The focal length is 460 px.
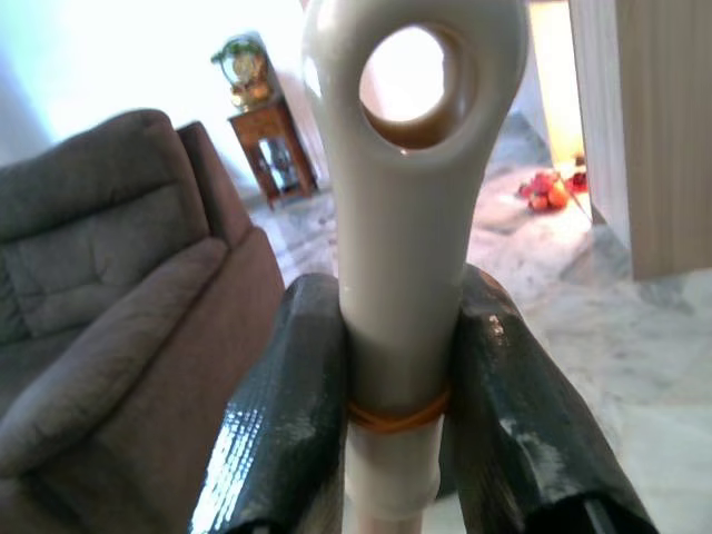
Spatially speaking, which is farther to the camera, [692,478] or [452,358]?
[692,478]

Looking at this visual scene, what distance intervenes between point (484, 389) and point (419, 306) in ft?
0.05

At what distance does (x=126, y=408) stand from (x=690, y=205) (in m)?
1.38

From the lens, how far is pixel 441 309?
71mm

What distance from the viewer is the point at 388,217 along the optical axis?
0.06 meters

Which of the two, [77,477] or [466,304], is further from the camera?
[77,477]

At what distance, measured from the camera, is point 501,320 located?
0.239 ft

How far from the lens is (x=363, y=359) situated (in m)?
0.08

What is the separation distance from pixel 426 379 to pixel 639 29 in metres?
1.18

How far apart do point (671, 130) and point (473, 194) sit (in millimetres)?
1267

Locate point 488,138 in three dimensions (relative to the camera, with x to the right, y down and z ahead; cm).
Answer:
(1.8, -1.7, 6.1)

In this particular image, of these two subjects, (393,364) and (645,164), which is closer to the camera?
(393,364)

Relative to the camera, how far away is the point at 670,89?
1.01 metres

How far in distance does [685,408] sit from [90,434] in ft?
3.75

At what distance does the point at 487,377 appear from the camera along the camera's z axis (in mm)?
62

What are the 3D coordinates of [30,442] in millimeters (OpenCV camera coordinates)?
(-565, 303, 784)

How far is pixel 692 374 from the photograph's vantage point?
97.3cm

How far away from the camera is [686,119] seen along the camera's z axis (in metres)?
1.04

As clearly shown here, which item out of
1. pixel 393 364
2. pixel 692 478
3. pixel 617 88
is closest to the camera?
pixel 393 364

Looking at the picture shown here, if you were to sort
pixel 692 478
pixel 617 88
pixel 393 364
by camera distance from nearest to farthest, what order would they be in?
pixel 393 364
pixel 692 478
pixel 617 88

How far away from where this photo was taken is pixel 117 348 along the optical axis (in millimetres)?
866

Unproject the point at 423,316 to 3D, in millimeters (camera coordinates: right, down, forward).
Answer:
(10, 8, 70)

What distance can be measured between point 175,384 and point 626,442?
0.92 m
